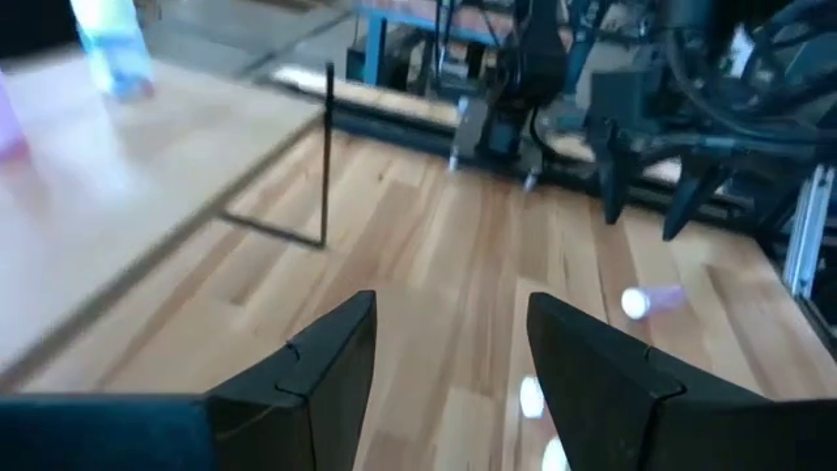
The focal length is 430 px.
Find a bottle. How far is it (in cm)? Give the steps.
Pixel: (120, 84)
Edge pixels: (87, 54), (143, 38)
Size in pixels = √((143 − 87)² + (54 − 38)²) = 58 px
Physical size ≈ 3.6 cm
Depth = focal length × physical size / size in pixels = 430 × 3.6 / 58 = 26.7 cm
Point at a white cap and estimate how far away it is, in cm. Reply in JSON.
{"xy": [634, 298], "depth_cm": 40.0}
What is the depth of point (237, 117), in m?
0.287
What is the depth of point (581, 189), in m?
0.570
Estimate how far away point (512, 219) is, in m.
0.502
